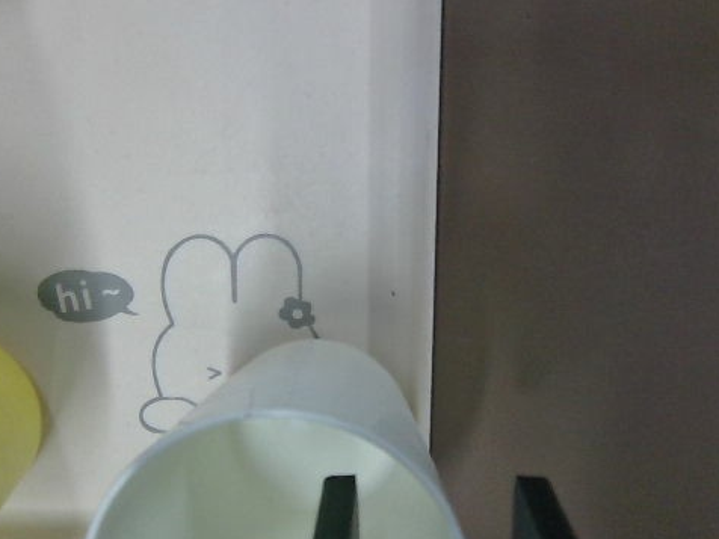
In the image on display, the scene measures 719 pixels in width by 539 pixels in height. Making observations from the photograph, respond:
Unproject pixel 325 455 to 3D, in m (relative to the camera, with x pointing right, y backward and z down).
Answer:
(-0.011, -0.219, 0.058)

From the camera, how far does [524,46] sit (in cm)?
19.5

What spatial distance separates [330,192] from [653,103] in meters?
0.097

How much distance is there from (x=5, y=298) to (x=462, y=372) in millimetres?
140

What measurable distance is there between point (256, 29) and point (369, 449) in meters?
0.129

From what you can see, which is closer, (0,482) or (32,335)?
(0,482)

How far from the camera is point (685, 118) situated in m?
0.197

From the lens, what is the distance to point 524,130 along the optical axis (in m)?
0.200

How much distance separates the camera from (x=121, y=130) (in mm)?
203

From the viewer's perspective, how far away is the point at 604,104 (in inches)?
7.77

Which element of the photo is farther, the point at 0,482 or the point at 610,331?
the point at 610,331

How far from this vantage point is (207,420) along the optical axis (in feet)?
0.450

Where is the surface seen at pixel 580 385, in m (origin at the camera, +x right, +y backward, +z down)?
(0.069, -0.215, 0.036)

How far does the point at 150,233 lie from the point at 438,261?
0.086 m

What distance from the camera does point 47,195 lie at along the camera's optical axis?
20.8cm

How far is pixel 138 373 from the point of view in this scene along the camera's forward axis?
218 millimetres

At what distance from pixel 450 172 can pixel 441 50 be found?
3.5 centimetres

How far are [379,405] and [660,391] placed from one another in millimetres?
102

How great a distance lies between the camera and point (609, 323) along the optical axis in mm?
210

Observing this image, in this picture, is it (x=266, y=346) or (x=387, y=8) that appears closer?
(x=387, y=8)

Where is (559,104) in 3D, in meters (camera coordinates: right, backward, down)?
(0.058, -0.198, -0.047)
